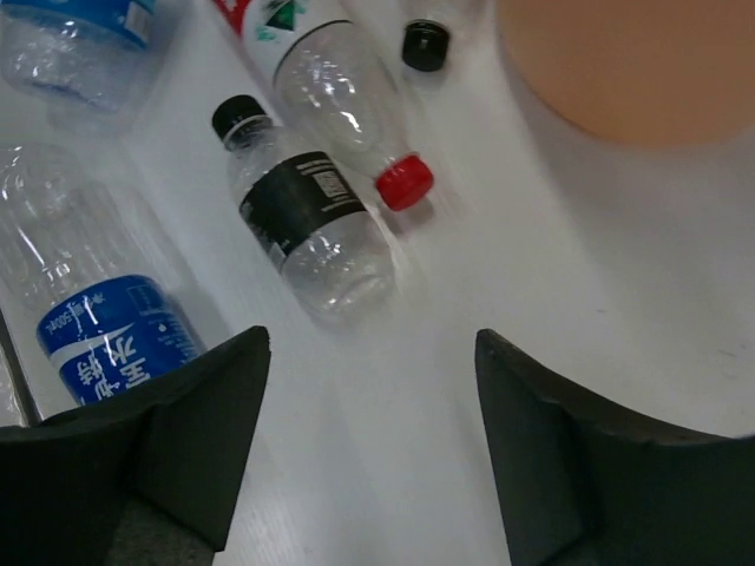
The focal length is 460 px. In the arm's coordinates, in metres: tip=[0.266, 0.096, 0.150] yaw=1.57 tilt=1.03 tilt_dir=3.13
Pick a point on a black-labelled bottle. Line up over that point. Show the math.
Black-labelled bottle: at (309, 223)
Spot straight below the gripper: (377, 346)
Error right in the picture ≈ -0.034 m
Error up in the picture ≈ 0.061 m
Picture right, in the arm's axes = (cos(yaw), sin(yaw)) = (cos(1.57), sin(1.57)) = (0.001, 1.000)
Picture up, in the arm's axes = (-sin(yaw), cos(yaw)) = (-1.000, 0.001)
Move = error right · picture right + error up · picture up = -0.034 · (0.001, 1.000) + 0.061 · (-1.000, 0.001) = (-0.061, -0.034) m
Target = tip + move = (0.266, 0.096) + (-0.061, -0.034) = (0.205, 0.062) m
Length of the move = √((-0.061)² + (-0.034)²) = 0.070 m
Lined up to begin with (within 0.02 m)? 0.070 ≥ 0.02, so no
